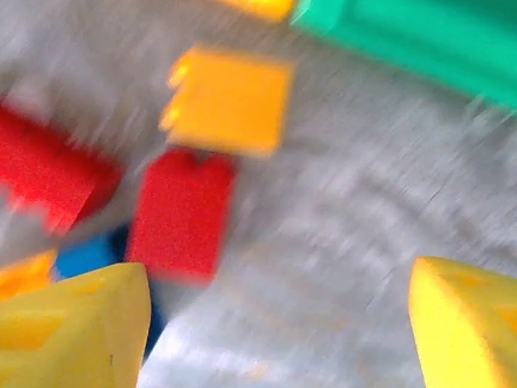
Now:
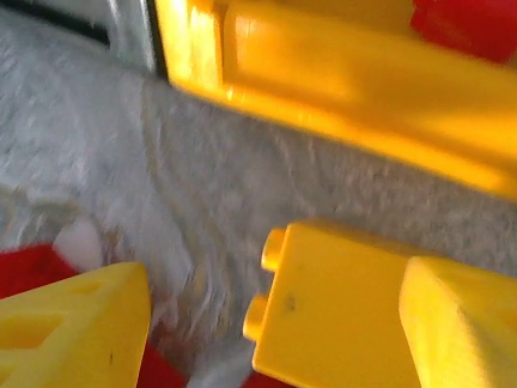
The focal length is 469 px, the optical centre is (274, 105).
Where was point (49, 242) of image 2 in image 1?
[0, 100]
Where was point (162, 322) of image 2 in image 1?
[103, 137]
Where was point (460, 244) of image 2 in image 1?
[297, 54]
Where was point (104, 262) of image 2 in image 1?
[52, 104]
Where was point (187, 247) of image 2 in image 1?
[115, 83]
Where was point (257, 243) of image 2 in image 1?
[166, 72]
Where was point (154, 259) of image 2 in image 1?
[91, 95]
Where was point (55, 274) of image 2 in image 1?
[16, 113]
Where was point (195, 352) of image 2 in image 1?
[131, 151]
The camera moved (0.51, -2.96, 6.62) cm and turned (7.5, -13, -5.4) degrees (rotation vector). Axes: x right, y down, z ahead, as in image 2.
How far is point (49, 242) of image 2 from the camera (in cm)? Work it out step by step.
Match in image 1: (0, 100)
Lens distortion: small
Corrected for the turn = (0, 100) rotated by (-7.5, 13, 5.4) degrees = (126, 141)
Disparity in y = 141 - 242 = -101 px
Pixels from centre = 141 - 105 = 36 px
Depth = (focal length · move down - pixels from centre · move ahead) / disparity = (469 · (-2.96) - 36 · 6.62) / (-101) = (-1388.24 - 238.32) / (-101) = -1626.56 / (-101) = 16.1 cm
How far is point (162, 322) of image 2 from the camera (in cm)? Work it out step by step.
Match in image 1: (103, 137)
Lens distortion: small
Corrected for the turn = (103, 137) rotated by (-7.5, 13, 5.4) degrees = (210, 185)
Disparity in y = 185 - 322 = -137 px
Pixels from centre = 185 - 105 = 80 px
Depth = (focal length · move down - pixels from centre · move ahead) / disparity = (469 · (-2.96) - 80 · 6.62) / (-137) = (-1388.24 - 529.6) / (-137) = -1917.84 / (-137) = 14.0 cm
